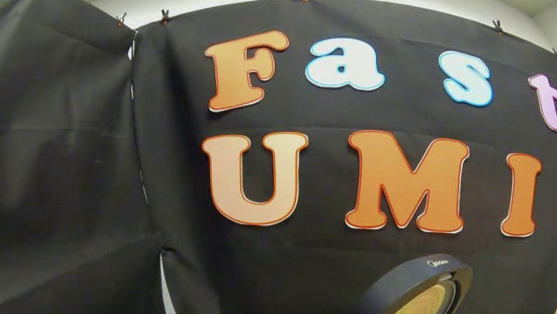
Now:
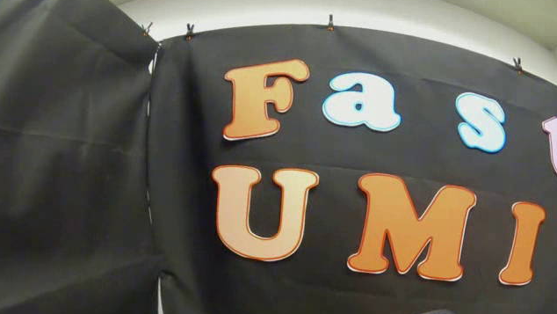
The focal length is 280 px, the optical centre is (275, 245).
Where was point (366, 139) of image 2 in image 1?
[352, 98]
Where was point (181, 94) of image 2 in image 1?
[163, 75]
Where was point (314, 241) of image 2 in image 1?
[310, 201]
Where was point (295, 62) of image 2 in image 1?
[274, 33]
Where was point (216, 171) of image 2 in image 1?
[206, 143]
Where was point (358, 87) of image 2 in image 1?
[339, 51]
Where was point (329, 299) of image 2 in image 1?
[332, 260]
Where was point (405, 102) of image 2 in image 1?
[387, 62]
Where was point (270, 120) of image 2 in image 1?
[254, 88]
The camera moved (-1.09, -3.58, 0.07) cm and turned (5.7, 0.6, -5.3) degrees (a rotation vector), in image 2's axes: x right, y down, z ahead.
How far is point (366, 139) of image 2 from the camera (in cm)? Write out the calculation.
In image 1: (352, 98)
Lens distortion: too large to triangulate
Depth by eye ~ 71.1 cm
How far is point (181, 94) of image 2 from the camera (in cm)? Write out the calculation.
In image 1: (163, 75)
Lens distortion: too large to triangulate
Depth by eye ~ 81.5 cm
